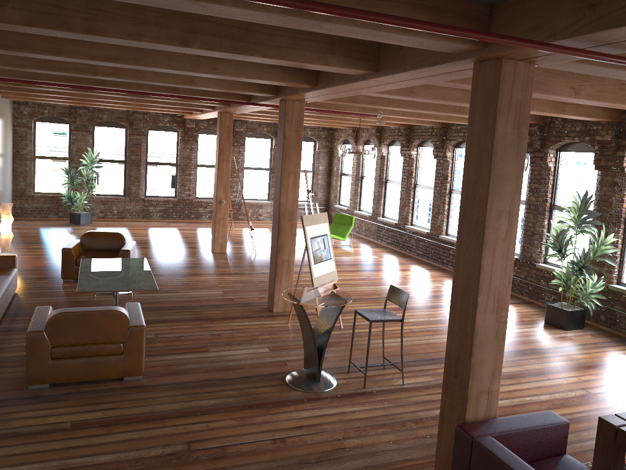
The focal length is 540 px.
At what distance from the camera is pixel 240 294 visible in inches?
346

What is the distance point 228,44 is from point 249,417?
321 cm

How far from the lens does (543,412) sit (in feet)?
13.1

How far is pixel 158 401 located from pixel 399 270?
285 inches

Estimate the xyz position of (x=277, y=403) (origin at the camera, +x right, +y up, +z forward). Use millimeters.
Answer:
(-338, -1831, 5125)

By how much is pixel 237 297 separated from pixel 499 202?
5688 mm

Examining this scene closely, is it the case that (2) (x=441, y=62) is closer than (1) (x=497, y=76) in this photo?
No

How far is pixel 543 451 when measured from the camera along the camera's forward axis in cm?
382

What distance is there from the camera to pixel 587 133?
8.57 m

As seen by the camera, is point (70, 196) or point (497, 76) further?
point (70, 196)

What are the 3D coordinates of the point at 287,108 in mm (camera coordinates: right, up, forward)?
(-357, 1425, 7626)

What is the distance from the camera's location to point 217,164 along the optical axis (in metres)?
11.8

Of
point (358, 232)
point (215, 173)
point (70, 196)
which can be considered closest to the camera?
point (215, 173)

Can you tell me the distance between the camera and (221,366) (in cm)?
590

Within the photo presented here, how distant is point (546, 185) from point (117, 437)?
7.92 metres

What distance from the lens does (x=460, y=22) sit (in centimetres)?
339

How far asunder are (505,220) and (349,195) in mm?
12914

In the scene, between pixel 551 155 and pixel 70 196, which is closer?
pixel 551 155

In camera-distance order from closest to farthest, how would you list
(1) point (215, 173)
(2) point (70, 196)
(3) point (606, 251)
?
(3) point (606, 251) < (1) point (215, 173) < (2) point (70, 196)

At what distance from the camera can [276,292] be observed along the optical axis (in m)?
7.91

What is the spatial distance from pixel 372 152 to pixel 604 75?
704 centimetres

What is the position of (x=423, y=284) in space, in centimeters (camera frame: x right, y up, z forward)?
(212, -143, 1034)

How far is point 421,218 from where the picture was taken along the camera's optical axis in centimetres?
1324
